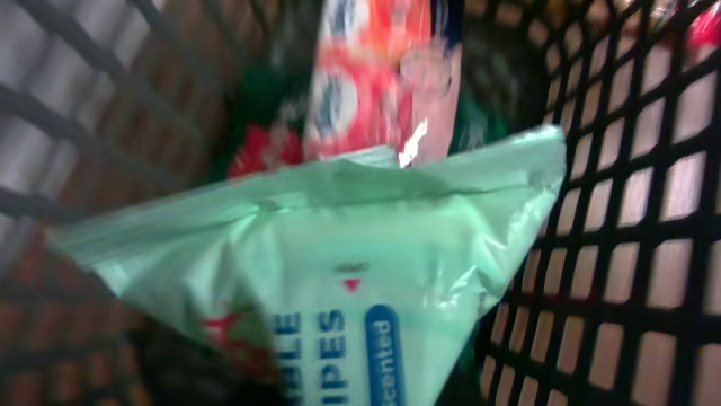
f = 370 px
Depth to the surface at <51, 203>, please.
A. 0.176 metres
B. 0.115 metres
A. 0.176 metres
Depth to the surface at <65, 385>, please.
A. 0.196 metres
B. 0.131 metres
A. 0.196 metres
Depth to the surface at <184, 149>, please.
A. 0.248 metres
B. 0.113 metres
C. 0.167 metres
A. 0.248 metres
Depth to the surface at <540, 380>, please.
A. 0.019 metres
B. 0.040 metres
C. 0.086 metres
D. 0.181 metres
D. 0.181 metres
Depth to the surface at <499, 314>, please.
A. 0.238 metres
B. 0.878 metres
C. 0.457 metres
A. 0.238 metres
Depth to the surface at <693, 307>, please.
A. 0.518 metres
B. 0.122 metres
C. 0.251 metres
B. 0.122 metres
